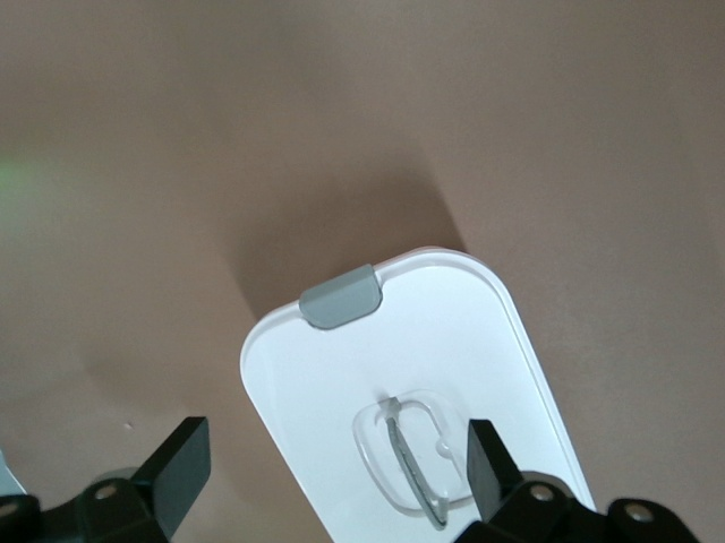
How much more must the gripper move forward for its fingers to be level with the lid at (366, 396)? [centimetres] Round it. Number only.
19
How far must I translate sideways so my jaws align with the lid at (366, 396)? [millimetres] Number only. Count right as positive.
10
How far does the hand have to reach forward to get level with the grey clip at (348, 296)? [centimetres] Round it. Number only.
17
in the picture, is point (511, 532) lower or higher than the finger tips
lower
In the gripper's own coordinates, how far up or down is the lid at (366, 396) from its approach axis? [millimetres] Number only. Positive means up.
-55
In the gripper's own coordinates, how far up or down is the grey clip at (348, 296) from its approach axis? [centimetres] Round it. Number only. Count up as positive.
3
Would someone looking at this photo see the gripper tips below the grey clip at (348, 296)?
yes
